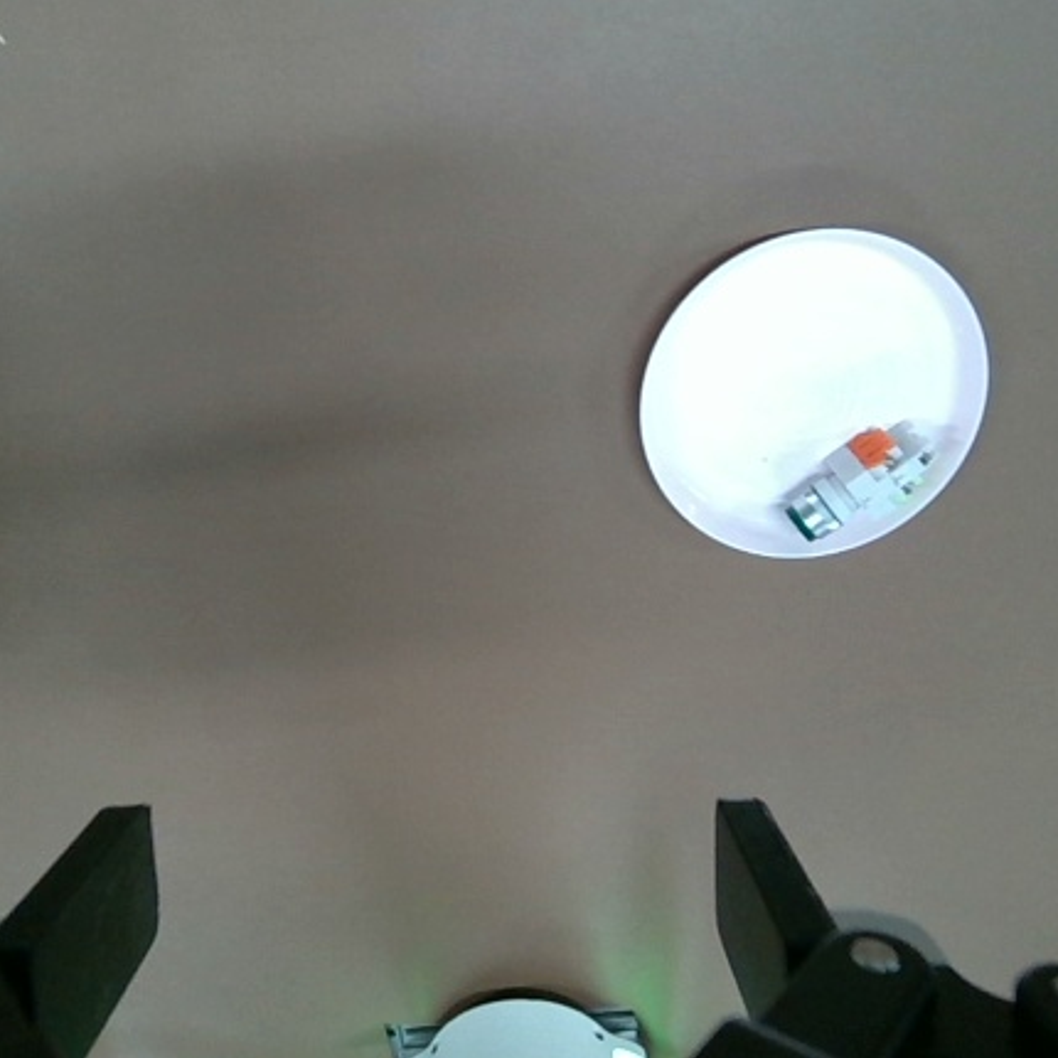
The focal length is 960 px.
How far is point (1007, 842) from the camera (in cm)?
65.0
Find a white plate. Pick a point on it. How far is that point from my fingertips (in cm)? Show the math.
Where the fingertips would meet: pixel (434, 820), depth ~ 16.4 cm
White plate: pixel (823, 335), depth ~ 50.8 cm
Forward = object depth - fingertip depth = 50.8 - 16.4 = 34.4 cm
Right of the fingertips ~ 18.5 cm
Down from the fingertips ~ -13.4 cm
Total distance = sqrt(forward**2 + right**2 + down**2) = sqrt(34.4**2 + 18.5**2 + (-13.4)**2) = 41.3 cm
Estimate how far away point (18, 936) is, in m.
0.11
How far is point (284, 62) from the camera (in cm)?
45.8
